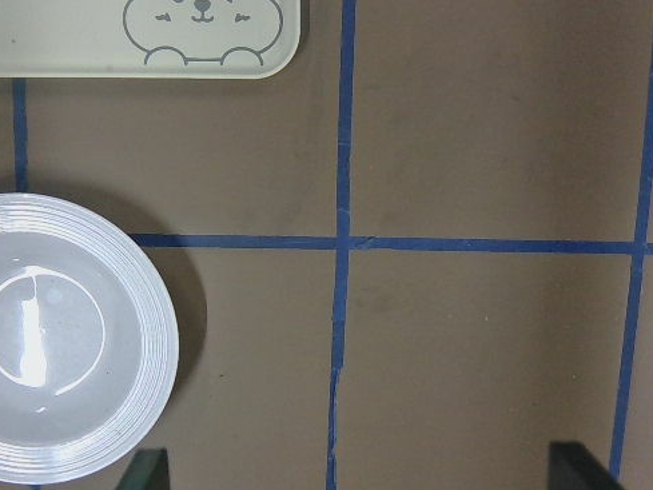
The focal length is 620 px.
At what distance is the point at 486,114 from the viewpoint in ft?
1.569

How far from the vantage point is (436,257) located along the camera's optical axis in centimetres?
49.6

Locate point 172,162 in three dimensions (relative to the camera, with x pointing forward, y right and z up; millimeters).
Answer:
(469, -117, 63)

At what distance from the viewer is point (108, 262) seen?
45.5 centimetres

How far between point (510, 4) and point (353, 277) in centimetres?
23.8

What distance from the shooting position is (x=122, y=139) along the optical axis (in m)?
0.464

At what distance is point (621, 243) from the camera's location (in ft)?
1.653

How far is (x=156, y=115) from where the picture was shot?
1.517 feet

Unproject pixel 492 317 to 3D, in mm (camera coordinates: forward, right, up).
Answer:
(508, 134, -58)

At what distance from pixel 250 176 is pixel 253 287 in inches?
3.45

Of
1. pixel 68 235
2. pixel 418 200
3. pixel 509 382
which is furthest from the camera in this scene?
pixel 509 382

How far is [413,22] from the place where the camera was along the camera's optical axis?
462 millimetres

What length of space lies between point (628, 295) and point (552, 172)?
0.122m

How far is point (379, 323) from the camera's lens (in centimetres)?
50.3

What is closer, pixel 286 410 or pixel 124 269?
pixel 124 269

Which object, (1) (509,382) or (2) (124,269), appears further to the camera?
(1) (509,382)

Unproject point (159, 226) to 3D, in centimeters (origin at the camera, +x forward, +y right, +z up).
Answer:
(47.8, -12.9, 1.5)

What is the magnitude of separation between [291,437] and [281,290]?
12.5 centimetres

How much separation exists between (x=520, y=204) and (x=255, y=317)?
0.744ft

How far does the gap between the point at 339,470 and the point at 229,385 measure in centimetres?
11.9

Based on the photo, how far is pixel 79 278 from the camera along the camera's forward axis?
47.4 centimetres

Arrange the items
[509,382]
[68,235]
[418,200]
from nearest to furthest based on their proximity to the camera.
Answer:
[68,235] → [418,200] → [509,382]
